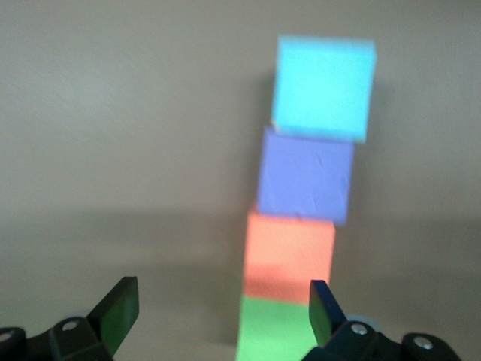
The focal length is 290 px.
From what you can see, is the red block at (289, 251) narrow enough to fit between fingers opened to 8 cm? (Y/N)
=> Y
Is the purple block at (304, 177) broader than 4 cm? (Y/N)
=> Y
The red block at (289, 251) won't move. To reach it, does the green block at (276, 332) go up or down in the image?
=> up
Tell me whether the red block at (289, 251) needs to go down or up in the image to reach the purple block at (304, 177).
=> up
